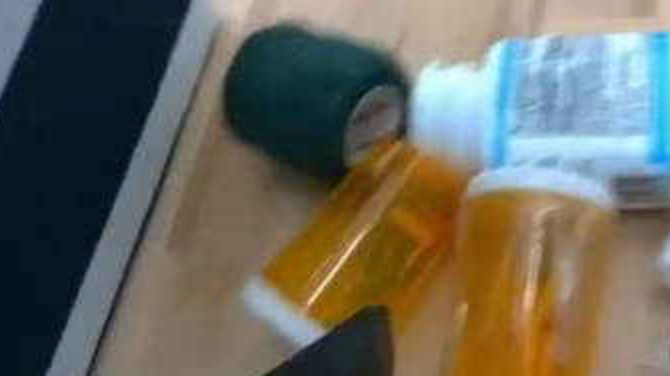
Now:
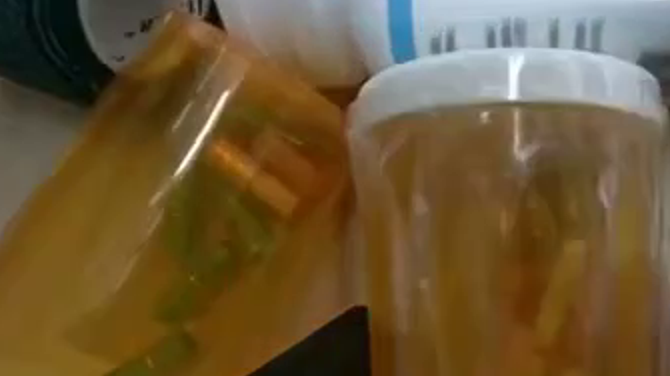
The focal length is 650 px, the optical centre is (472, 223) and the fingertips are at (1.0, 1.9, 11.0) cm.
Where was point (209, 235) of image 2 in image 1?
[384, 254]
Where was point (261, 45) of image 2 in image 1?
[428, 159]
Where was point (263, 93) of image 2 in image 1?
[424, 182]
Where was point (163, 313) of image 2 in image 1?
[355, 295]
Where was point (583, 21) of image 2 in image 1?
[584, 159]
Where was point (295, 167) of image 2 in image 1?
[433, 220]
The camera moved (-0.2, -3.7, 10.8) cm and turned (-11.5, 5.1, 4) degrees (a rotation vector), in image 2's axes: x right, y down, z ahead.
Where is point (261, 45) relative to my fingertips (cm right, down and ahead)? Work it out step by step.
Same point in image 1: (428, 159)
Lens distortion: small
Without the rotation = (428, 159) rotated by (11.5, -5.1, -4) degrees = (357, 27)
Shift in x = 357 - 261 = 96 px
Pixels from centre = 357 - 472 = -115 px
Depth = (focal length × move right - pixels from centre × move ahead) / shift = (650 × (-0.2) - (-115) × 10.8) / 96 = (-130 - (-1242)) / 96 = 1112 / 96 = 11.6 cm
Right of the camera = (x - centre x) × depth / focal length = (261 - 472) × 11.6 / 650 = -3.8 cm
Down from the camera = (y - centre y) × depth / focal length = (45 - 223) × 11.6 / 650 = -3.2 cm
From the fingertips = (right, down, depth) - fingertips = (-3.8, -3.2, 11.6) - (1.0, 1.9, 11.0) = (-4.8, -5.1, 0.6) cm
Between the fingers? no
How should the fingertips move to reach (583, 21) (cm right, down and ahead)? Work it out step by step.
Same point in image 1: (584, 159)
Lens distortion: small
Without the rotation = (584, 159) rotated by (11.5, -5.1, -4) degrees = (519, 18)
Shift in x = 519 - 583 = -64 px
Pixels from centre = 519 - 472 = 47 px
Depth = (focal length × move right - pixels from centre × move ahead) / shift = (650 × (-0.2) - 47 × 10.8) / (-64) = (-130 - 507.6) / (-64) = -637.6 / (-64) = 10.0 cm
Right of the camera = (x - centre x) × depth / focal length = (583 - 472) × 10.0 / 650 = 1.7 cm
Down from the camera = (y - centre y) × depth / focal length = (21 - 223) × 10.0 / 650 = -3.1 cm
From the fingertips = (right, down, depth) - fingertips = (1.7, -3.1, 10.0) - (1.0, 1.9, 11.0) = (0.7, -5.0, -1.0) cm
Between the fingers? no
